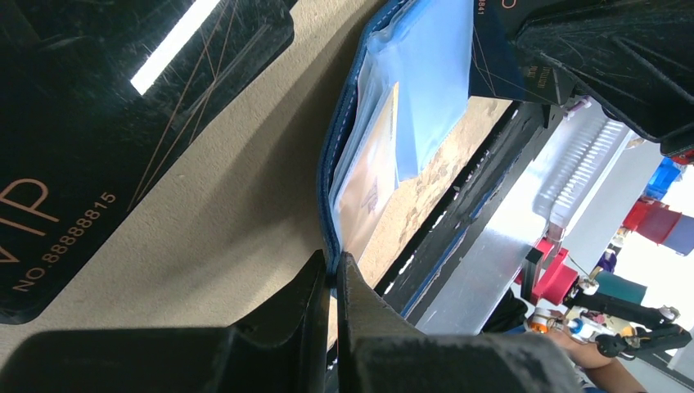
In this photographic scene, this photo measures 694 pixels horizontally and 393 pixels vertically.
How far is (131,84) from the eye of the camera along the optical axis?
0.067m

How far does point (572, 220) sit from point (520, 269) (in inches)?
7.75

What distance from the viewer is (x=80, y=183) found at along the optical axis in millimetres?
68

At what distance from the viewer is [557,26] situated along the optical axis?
14.8cm

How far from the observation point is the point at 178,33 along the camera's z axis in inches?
2.71

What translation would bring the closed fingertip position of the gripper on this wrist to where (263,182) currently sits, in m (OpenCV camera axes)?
(-0.027, -0.031, -0.010)

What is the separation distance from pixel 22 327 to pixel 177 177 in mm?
59

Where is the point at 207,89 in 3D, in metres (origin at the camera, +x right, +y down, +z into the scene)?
(-0.032, -0.024, 0.078)

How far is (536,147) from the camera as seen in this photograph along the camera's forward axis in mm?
389

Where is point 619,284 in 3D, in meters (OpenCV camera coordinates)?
(1.611, 0.513, 2.101)

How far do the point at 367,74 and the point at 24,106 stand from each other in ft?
0.318

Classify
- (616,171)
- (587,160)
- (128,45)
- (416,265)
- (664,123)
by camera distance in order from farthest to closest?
(616,171) → (587,160) → (416,265) → (664,123) → (128,45)

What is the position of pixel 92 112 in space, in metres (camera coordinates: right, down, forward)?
(-0.048, -0.016, 0.064)

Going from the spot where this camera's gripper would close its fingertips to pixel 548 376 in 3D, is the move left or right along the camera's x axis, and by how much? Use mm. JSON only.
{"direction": "right", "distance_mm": 25}

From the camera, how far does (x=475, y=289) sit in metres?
0.506

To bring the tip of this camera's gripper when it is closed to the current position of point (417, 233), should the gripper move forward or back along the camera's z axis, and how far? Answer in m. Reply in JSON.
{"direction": "forward", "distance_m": 0.133}

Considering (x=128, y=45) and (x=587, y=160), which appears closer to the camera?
(x=128, y=45)

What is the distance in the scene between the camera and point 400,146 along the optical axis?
169 mm

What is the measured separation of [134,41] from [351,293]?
0.245 feet

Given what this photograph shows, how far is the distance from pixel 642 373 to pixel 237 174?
2836 mm

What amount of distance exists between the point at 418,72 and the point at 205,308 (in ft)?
0.446

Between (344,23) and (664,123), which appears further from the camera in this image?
(664,123)

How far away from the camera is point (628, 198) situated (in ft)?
7.550

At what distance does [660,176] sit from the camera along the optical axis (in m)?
2.338

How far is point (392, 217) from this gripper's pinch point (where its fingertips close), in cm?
9.1

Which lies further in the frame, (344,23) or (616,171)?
(616,171)

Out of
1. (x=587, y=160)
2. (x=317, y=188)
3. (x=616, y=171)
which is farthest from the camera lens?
(x=616, y=171)
